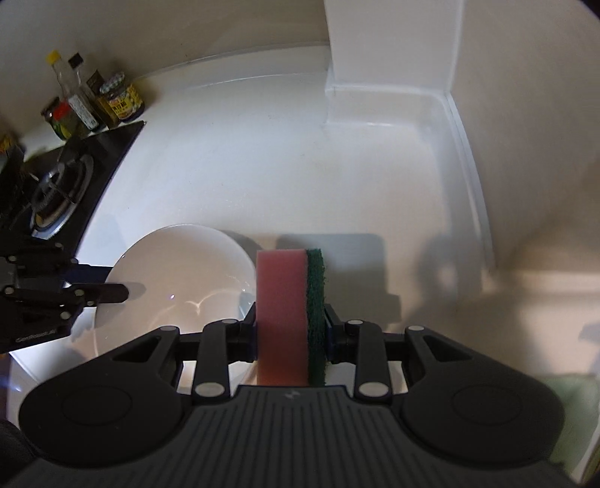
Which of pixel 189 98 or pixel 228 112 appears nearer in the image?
pixel 228 112

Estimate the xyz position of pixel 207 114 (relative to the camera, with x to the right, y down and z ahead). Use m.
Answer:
(-0.136, -0.207, 0.405)

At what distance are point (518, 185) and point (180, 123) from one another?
457 mm

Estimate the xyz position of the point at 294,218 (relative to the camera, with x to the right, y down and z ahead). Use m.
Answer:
(0.001, -0.027, 0.287)

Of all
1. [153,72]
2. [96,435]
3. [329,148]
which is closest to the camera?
[96,435]

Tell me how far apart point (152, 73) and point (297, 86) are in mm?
304

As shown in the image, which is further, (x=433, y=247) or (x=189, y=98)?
(x=189, y=98)

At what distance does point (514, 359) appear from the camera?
0.18 m

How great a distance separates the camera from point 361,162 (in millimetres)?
303

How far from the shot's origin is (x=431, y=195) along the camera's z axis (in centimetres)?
26.7

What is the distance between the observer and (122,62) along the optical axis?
1.350 feet

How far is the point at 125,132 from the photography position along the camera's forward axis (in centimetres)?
44.2

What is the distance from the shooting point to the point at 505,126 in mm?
145

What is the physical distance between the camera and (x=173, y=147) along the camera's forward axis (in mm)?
386

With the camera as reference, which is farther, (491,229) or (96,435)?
(491,229)

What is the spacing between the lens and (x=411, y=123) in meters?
0.31

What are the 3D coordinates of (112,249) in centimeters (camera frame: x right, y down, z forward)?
(-23.9, 0.5, 32.2)

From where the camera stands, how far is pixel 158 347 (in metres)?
0.07

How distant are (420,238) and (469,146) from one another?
0.10 m

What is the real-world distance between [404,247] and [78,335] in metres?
0.39

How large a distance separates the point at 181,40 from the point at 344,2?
0.33m

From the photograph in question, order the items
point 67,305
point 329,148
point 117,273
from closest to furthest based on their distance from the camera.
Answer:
1. point 67,305
2. point 117,273
3. point 329,148

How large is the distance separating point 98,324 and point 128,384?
0.18 m
